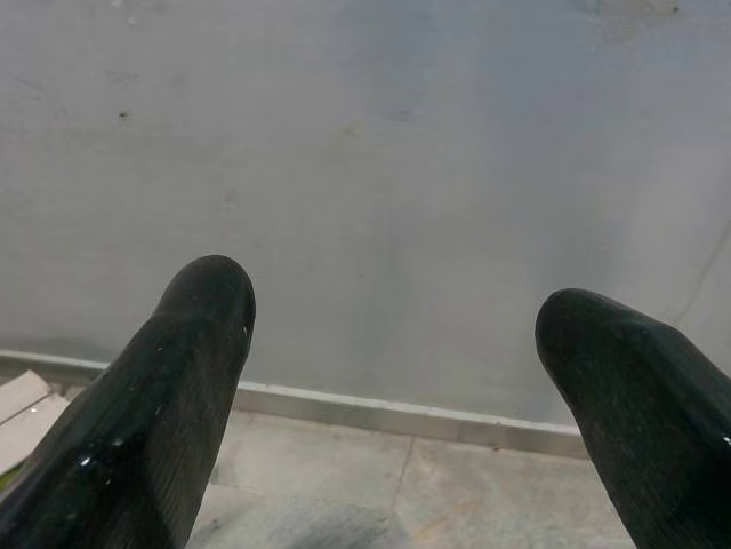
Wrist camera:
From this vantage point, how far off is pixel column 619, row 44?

About 53.0 cm

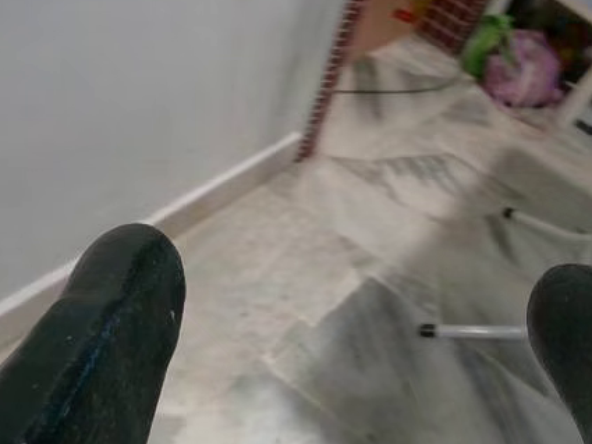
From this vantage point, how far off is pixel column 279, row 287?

About 105.7 cm

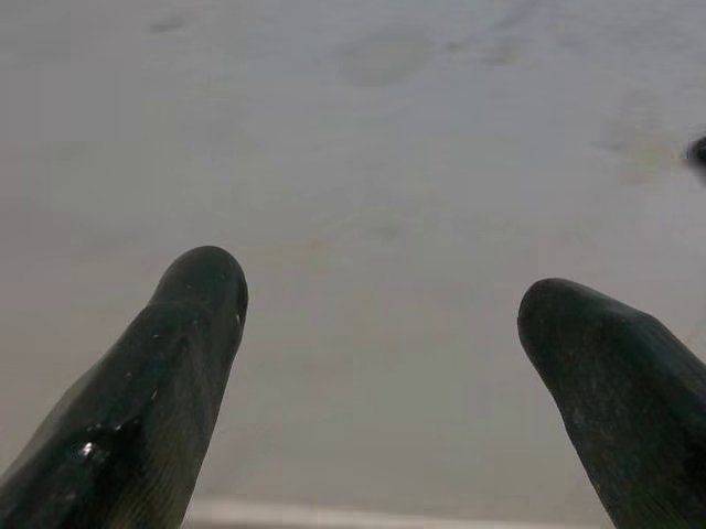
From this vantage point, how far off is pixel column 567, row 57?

About 36.0 cm

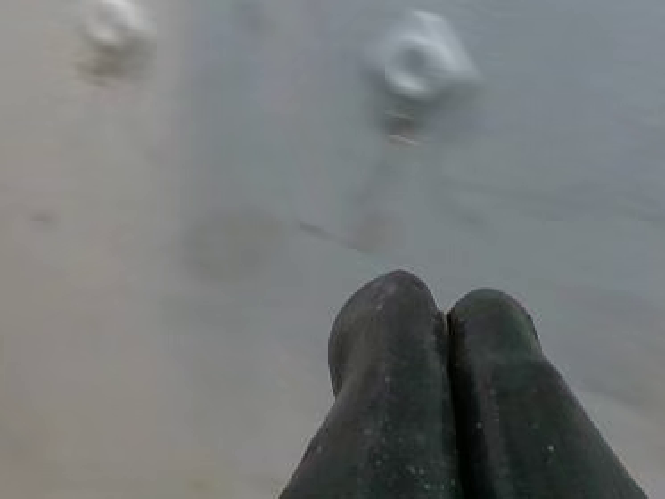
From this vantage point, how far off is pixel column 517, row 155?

About 35.4 cm

